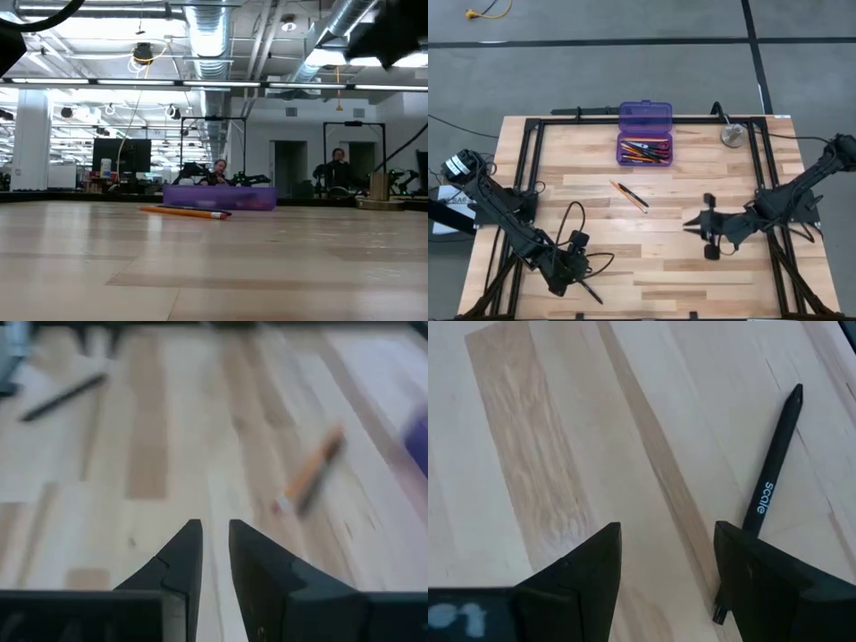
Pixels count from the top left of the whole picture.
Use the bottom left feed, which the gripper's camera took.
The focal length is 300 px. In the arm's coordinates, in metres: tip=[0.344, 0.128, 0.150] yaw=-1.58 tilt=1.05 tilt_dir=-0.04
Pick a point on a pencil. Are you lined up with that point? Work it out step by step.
Pencil: pixel (309, 478)
Where the gripper would land if lowered vertically: (191, 633)
Offset right in the image ≈ 0.136 m
Offset up in the image ≈ 0.159 m
Image right, in the arm's axes = (cos(yaw), sin(yaw)) = (cos(-1.58), sin(-1.58)) = (-0.009, -1.000)
Image up, in the arm's axes = (-sin(yaw), cos(yaw)) = (1.000, -0.009)
Move = offset right · image right + offset up · image up = 0.136 · (-0.009, -1.000) + 0.159 · (1.000, -0.009) = (0.158, -0.137) m
Target = tip + move = (0.344, 0.128) + (0.158, -0.137) = (0.502, -0.009) m
Distance to move = √(0.158² + (-0.137)²) = 0.209 m
Lined up (within 0.02 m)? 0.209 ≥ 0.02, so no
